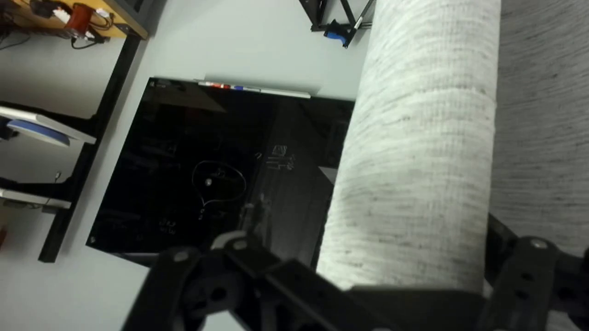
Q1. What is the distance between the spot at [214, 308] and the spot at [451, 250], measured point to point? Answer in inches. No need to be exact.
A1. 3 in

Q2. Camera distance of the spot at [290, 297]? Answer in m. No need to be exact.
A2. 0.08 m

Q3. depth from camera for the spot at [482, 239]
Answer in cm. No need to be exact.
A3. 13 cm

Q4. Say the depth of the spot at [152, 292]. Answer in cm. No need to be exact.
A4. 9 cm

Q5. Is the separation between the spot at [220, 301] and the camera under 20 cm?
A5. Yes

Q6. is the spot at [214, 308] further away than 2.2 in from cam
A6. Yes

